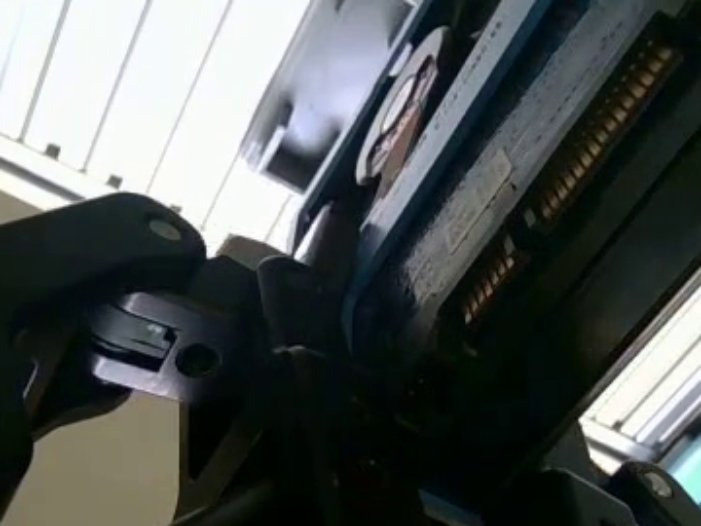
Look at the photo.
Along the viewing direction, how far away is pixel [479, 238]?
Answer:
10.4 centimetres.
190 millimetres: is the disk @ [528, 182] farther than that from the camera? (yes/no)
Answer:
no
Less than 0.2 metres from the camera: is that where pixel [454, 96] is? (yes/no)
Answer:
yes
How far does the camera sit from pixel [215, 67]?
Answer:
About 45.9 centimetres.
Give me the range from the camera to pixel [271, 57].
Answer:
45.4 centimetres or so.
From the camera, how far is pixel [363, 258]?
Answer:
It's about 13.6 centimetres away.
